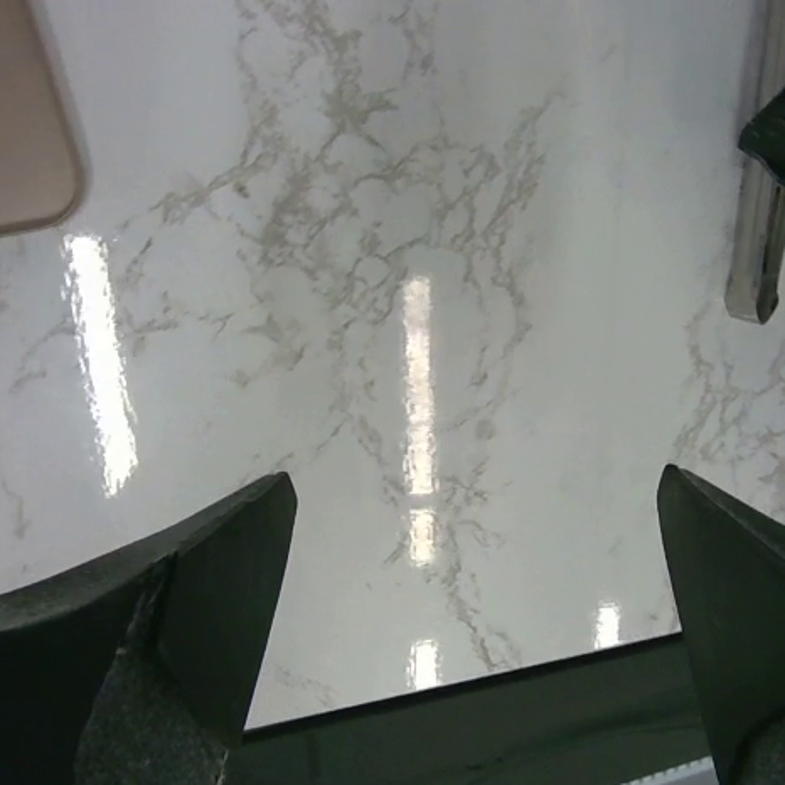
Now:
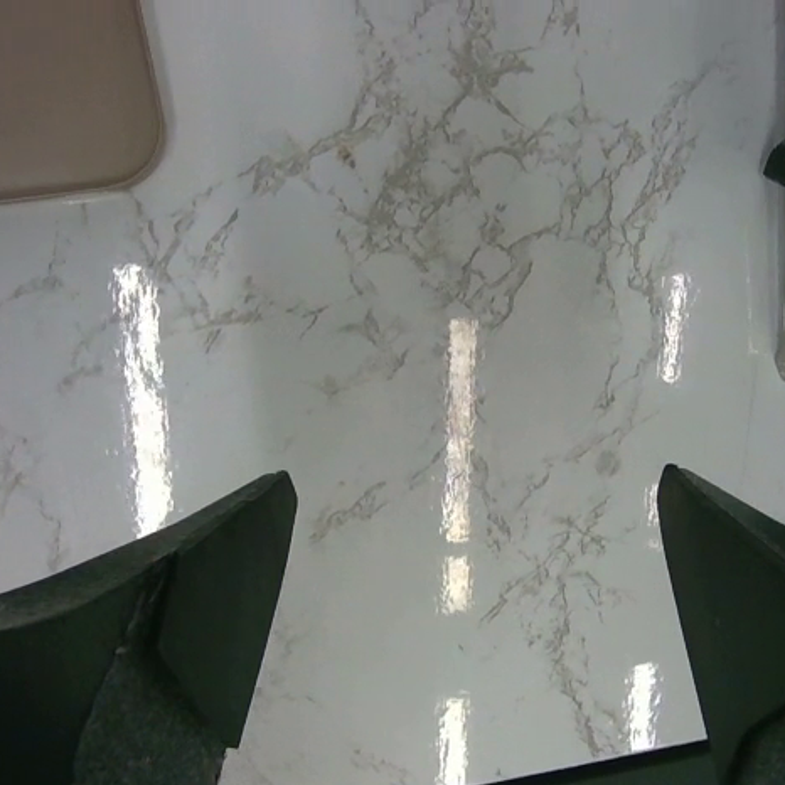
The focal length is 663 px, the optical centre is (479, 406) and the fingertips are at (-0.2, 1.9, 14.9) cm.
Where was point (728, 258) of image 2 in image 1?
[580, 255]
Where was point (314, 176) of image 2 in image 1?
[214, 206]
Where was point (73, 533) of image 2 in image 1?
[34, 507]
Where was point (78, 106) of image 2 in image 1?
[7, 161]
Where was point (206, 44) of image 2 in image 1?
[113, 103]
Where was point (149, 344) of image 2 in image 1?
[85, 351]
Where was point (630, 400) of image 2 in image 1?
[501, 377]
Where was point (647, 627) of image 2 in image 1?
[528, 564]
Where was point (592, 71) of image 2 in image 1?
[449, 105]
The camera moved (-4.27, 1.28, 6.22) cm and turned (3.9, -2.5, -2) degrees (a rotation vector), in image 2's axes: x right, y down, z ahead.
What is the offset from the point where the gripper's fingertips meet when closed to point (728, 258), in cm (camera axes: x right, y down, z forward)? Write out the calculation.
Same point in image 1: (580, 255)
Lens distortion: small
Corrected for the turn = (580, 255) rotated by (-3.9, 2.5, 2) degrees = (613, 305)
Disparity in x = 613 - 728 = -115 px
Pixels from centre = 613 - 479 = 134 px
Depth = (focal length · move right - pixels from centre · move ahead) / disparity = (663 · (-4.27) - 134 · 6.22) / (-115) = (-2831.01 - 833.48) / (-115) = -3664.49 / (-115) = 31.9 cm
Right of the camera = (x - centre x) · depth / focal length = (728 - 479) · 31.9 / 663 = 12.0 cm
Down from the camera = (y - centre y) · depth / focal length = (258 - 406) · 31.9 / 663 = -7.1 cm
From the fingertips = (right, down, depth) - fingertips = (12.0, -7.1, 31.9) - (-0.2, 1.9, 14.9) = (12.2, -9.0, 17.0) cm
Would closing now pinch that exact spot? no
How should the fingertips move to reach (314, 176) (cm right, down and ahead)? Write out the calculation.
Same point in image 1: (214, 206)
Lens distortion: small
Corrected for the turn = (214, 206) rotated by (-3.9, 2.5, 2) degrees = (258, 249)
Disparity in y = 249 - 176 = 73 px
Pixels from centre = 249 - 406 = -157 px
Depth = (focal length · move down - pixels from centre · move ahead) / disparity = (663 · 1.28 - (-157) · 6.22) / 73 = (848.64 - (-976.54)) / 73 = 1825.18 / 73 = 25.0 cm
Right of the camera = (x - centre x) · depth / focal length = (314 - 479) · 25.0 / 663 = -6.2 cm
Down from the camera = (y - centre y) · depth / focal length = (176 - 406) · 25.0 / 663 = -8.7 cm
From the fingertips = (right, down, depth) - fingertips = (-6.2, -8.7, 25.0) - (-0.2, 1.9, 14.9) = (-6.0, -10.6, 10.1) cm
Would closing now pinch that exact spot? no
